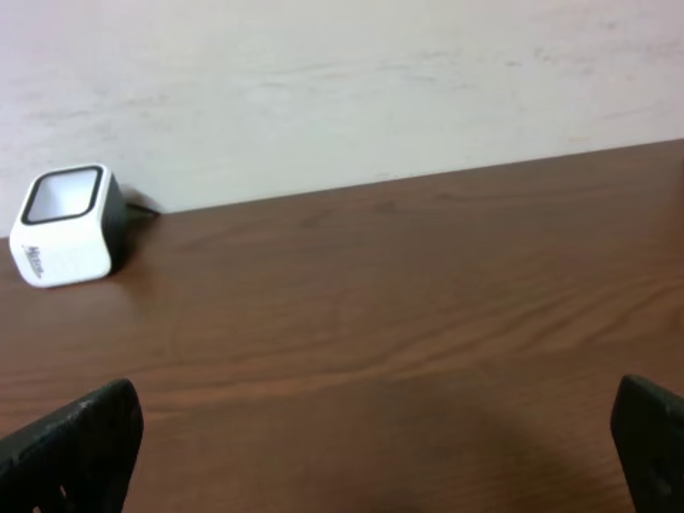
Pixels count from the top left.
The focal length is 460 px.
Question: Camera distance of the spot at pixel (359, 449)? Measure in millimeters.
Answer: Around 273 millimeters.

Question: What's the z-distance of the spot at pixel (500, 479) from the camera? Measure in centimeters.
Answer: The depth is 24.4 centimeters.

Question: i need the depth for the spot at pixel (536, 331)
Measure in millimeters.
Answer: Maybe 336 millimeters.

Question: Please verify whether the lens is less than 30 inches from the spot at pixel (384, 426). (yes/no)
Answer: Yes.

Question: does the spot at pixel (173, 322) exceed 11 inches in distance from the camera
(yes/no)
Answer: Yes.

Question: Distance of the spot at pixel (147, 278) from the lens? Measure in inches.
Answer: Approximately 18.9 inches.

